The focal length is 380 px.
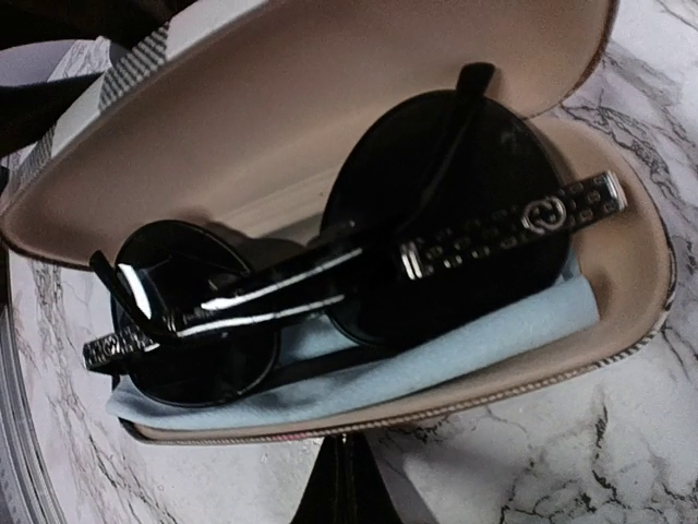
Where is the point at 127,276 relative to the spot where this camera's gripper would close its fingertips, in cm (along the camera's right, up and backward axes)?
(-6.2, 4.7, -0.1)

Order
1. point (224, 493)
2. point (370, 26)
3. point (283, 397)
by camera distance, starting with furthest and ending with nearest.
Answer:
1. point (224, 493)
2. point (283, 397)
3. point (370, 26)

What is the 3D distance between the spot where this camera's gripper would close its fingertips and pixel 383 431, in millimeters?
12

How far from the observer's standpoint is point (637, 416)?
2.70 inches

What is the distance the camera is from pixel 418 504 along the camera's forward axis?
0.085m

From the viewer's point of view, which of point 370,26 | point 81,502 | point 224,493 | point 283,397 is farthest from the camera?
point 81,502

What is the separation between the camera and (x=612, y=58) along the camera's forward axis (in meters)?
0.090

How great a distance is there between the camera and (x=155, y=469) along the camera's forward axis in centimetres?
12.1

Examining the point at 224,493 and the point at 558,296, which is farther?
the point at 224,493

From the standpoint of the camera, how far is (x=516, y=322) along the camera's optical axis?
0.062m

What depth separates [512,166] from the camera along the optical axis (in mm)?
72

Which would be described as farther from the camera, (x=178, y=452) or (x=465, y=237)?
(x=178, y=452)

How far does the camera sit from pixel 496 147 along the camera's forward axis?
0.240ft

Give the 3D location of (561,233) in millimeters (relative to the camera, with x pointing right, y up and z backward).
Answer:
(42, 5, -63)

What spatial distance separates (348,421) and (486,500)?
1.85 inches

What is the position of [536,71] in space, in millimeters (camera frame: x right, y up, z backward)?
(46, 44, -73)

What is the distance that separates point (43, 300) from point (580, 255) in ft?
0.881

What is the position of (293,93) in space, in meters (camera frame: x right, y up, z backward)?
(-0.009, 0.034, -0.071)

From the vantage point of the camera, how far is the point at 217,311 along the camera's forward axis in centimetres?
7.9

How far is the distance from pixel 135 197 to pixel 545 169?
96 millimetres

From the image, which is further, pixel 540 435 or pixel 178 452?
pixel 178 452

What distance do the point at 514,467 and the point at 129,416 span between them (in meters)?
0.105

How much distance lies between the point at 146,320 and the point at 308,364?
0.139 ft

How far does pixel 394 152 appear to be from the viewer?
83 mm

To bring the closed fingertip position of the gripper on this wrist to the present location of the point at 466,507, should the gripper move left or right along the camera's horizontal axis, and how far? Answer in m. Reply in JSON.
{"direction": "right", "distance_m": 0.032}

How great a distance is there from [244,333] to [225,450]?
5.9 cm

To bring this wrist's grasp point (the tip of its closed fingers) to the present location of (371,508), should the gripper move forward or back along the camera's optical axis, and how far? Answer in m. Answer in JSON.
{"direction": "back", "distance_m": 0.033}
